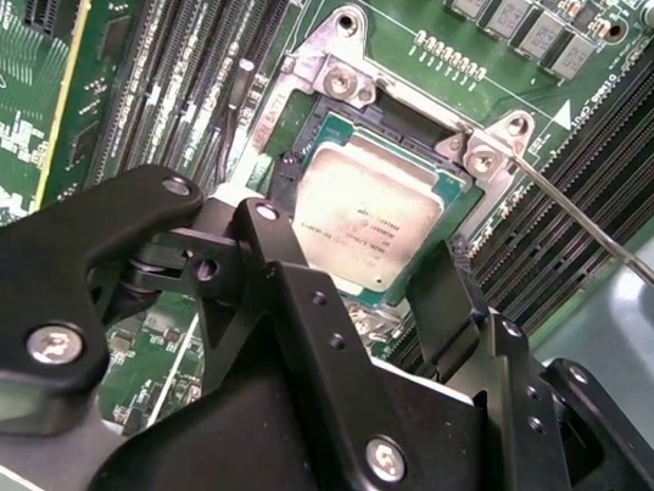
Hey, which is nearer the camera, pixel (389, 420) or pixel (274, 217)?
Pixel (389, 420)
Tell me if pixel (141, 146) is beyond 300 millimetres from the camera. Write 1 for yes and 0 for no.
0
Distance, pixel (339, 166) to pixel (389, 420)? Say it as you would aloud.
Eighty-two millimetres
